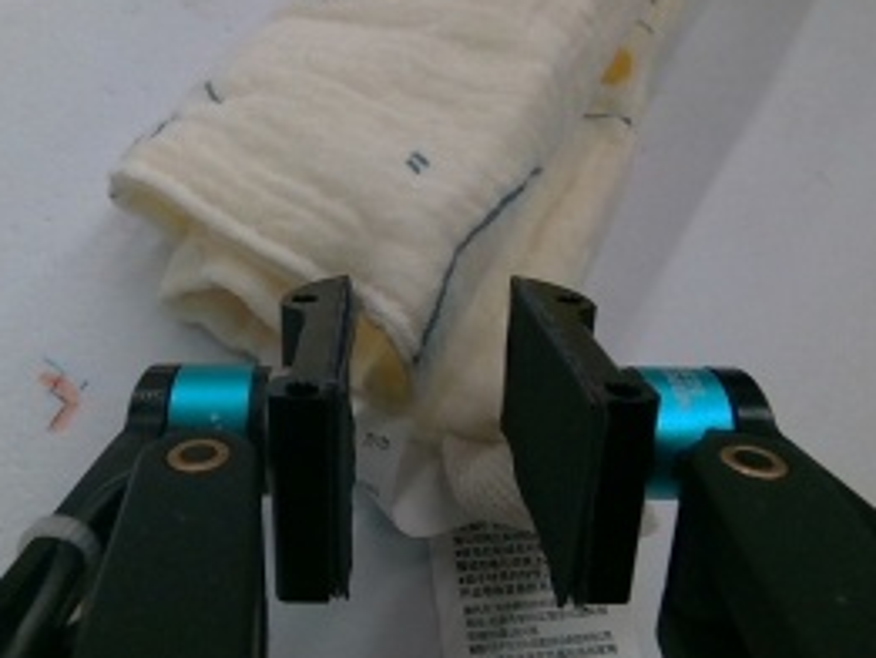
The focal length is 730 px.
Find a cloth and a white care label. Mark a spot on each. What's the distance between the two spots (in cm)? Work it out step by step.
Cloth: pixel (397, 152), depth ≈ 11.8 cm
White care label: pixel (535, 652), depth ≈ 11.0 cm
Offset across the image ≈ 8.0 cm
Depth offset = 11.8 - 11.0 = 0.8 cm
Distance = sqrt(offset across the image^2 + depth offset^2) = sqrt(8.0^2 + 0.8^2) = 8.0 cm
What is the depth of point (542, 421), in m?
0.086
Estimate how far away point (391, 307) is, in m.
0.102
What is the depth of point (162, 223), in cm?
11.8
